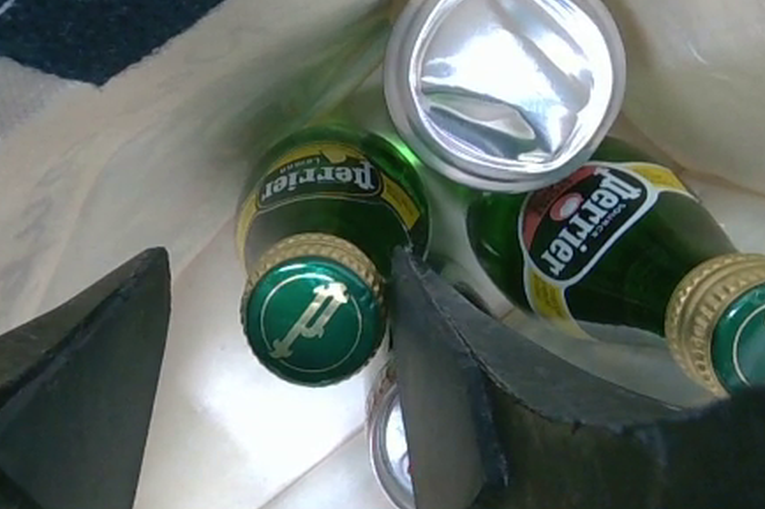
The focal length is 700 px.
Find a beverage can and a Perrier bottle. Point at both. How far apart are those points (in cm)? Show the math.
Beverage can: at (505, 55), depth ≈ 15.8 cm
Perrier bottle: at (614, 245), depth ≈ 17.0 cm
Gap in the image plane ≈ 5.4 cm
Depth gap = 17.0 - 15.8 = 1.2 cm
Total distance = √(gap in the image plane² + depth gap²) = √(5.4² + 1.2²) = 5.5 cm
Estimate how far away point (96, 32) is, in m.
0.065
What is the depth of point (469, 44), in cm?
15.9
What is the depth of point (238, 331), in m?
0.321
